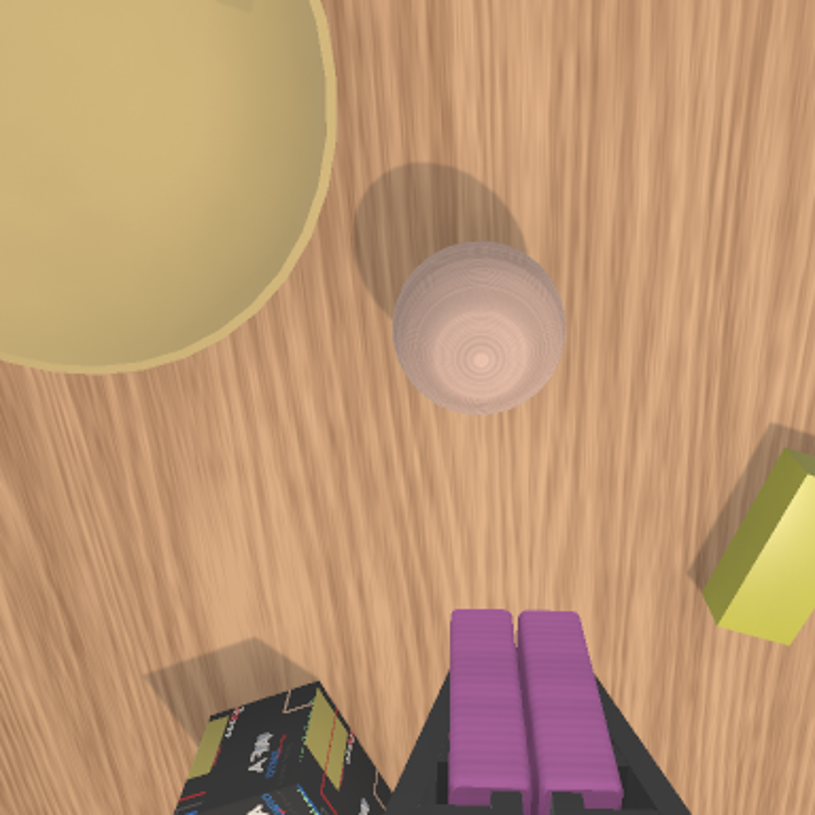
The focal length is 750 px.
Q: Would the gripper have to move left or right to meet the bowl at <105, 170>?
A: left
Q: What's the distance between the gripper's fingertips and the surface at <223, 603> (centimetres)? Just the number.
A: 25.1
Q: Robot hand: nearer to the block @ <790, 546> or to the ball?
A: ball
